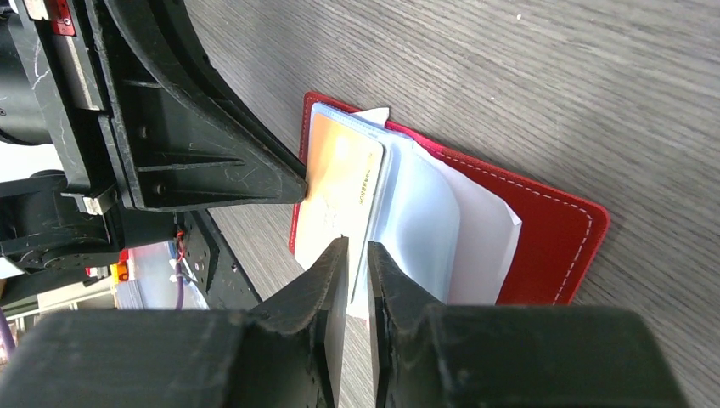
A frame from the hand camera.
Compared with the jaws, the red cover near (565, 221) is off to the right.
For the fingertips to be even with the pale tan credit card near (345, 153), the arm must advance 4.7 cm.
